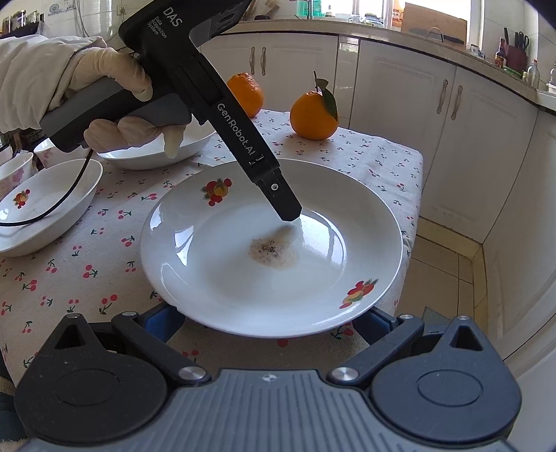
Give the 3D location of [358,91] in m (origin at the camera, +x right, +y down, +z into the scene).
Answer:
(0.355, -0.587, 0.872)

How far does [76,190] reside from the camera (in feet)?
0.844

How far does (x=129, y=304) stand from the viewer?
15.8 cm

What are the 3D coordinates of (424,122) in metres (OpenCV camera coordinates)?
(0.596, -0.445, 0.795)

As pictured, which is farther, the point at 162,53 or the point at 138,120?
the point at 138,120

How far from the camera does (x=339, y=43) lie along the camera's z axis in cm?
78.0

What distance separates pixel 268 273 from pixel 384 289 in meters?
0.074

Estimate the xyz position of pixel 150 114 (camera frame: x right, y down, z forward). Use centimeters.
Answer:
(-8.7, -9.1, 16.0)

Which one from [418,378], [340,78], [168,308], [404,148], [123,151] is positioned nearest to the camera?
[418,378]

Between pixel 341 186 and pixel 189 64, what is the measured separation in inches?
5.66

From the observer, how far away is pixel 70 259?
18.2 cm

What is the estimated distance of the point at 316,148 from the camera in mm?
373

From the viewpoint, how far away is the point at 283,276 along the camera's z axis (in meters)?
0.161

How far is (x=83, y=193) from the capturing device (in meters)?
0.249

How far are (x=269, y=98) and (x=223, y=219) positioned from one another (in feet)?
3.632

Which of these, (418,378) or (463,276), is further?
(463,276)

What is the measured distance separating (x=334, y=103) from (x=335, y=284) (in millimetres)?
303

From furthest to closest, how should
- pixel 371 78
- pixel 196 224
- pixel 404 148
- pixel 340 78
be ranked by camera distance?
1. pixel 340 78
2. pixel 371 78
3. pixel 404 148
4. pixel 196 224

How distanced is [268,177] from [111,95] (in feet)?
0.433

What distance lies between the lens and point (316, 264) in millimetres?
167

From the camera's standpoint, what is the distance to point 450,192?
0.880 meters

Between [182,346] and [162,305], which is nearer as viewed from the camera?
[162,305]

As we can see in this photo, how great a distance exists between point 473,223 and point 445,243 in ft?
0.570
